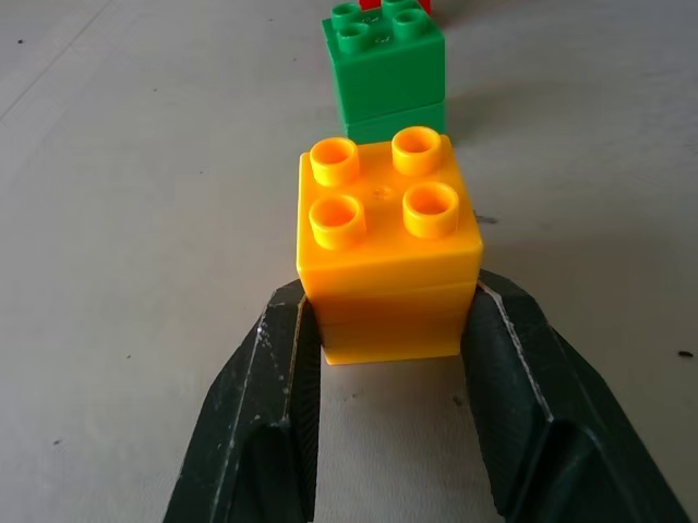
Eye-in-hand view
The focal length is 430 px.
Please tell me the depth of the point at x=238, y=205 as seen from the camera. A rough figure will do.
About 15 cm

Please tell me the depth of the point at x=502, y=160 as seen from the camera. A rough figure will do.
About 15 cm

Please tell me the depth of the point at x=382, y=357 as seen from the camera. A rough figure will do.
About 9 cm

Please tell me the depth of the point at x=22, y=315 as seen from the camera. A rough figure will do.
About 13 cm

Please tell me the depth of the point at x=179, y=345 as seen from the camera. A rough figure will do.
About 12 cm

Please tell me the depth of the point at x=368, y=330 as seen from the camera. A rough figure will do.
About 9 cm

